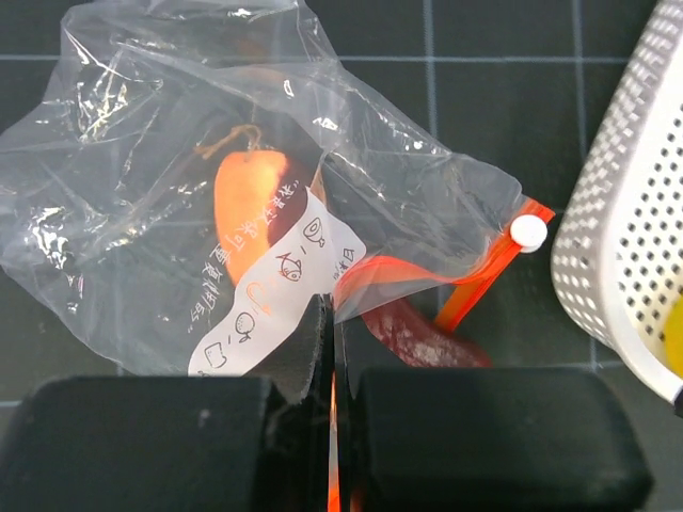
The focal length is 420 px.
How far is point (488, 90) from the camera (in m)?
0.287
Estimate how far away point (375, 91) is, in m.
0.279
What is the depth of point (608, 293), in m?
0.201
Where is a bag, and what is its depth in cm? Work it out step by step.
Location: (205, 178)
Opposite edges: (107, 356), (345, 71)
Apparent span = √((345 − 107)² + (356 − 71)²) = 371 px
Actual span ≈ 23.6 cm
Distance from the camera = focal length × actual span ÷ apparent span = 420 × 23.6 ÷ 371 = 26.7 cm
